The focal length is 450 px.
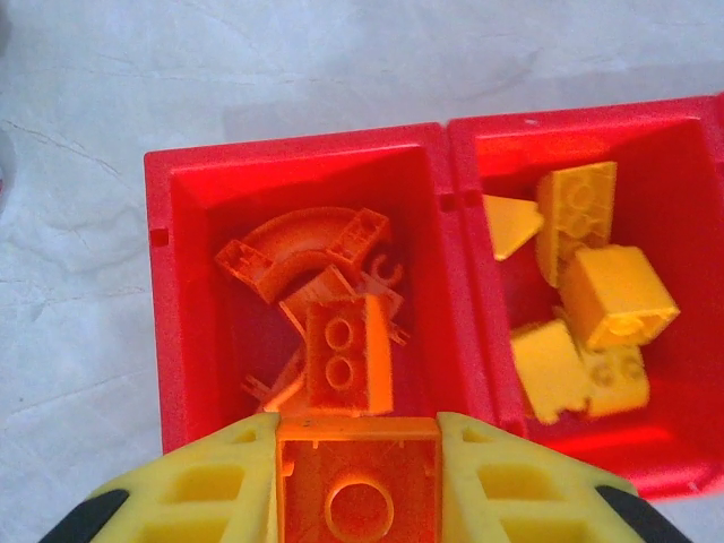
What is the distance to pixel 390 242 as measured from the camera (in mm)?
243

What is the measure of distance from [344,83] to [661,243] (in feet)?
0.63

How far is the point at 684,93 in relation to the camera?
277 mm

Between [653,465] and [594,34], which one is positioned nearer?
[653,465]

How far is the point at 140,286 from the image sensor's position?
0.24 m

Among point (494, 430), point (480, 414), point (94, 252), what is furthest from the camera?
point (94, 252)

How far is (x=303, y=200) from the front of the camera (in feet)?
0.71

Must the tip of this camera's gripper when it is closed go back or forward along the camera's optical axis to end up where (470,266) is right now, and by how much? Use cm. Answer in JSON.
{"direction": "forward", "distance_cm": 8.0}

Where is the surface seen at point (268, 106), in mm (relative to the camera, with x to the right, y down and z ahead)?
(-51, -98, 261)

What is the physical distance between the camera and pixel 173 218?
170mm

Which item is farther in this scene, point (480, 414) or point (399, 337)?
point (399, 337)

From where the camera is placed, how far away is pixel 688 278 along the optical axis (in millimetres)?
205

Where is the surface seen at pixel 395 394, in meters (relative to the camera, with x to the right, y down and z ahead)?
(0.021, 0.064, 0.235)

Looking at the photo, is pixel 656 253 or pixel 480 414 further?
pixel 656 253

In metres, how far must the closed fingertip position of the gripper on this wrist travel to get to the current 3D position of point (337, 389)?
0.09

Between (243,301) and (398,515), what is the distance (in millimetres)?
172

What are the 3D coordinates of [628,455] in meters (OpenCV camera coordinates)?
(0.136, 0.091, 0.219)

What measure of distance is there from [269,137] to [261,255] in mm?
79

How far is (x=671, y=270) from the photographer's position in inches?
8.39

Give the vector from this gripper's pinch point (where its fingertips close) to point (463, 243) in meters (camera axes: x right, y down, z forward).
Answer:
(0.042, -0.047, 0.082)

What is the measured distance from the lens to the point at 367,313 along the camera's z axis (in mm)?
184

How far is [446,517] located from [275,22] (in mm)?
283

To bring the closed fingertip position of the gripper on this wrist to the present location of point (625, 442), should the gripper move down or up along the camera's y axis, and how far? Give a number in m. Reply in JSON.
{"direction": "down", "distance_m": 0.054}

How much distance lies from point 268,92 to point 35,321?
181 mm

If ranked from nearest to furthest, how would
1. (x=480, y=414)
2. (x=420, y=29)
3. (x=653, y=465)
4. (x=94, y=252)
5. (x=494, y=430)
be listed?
(x=494, y=430), (x=480, y=414), (x=653, y=465), (x=94, y=252), (x=420, y=29)

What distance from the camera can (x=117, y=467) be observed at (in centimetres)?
22.6

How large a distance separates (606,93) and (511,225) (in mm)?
130
